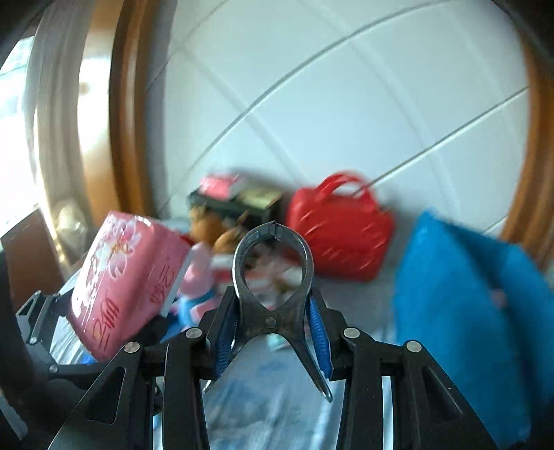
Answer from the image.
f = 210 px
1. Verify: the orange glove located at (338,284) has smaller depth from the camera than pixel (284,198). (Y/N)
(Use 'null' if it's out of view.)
null
2. Straight-line distance, pixel (456,208) to the tiled wall located at (329,104) (mm)? Digits only. (Use 'null' if it's out of view.)
556
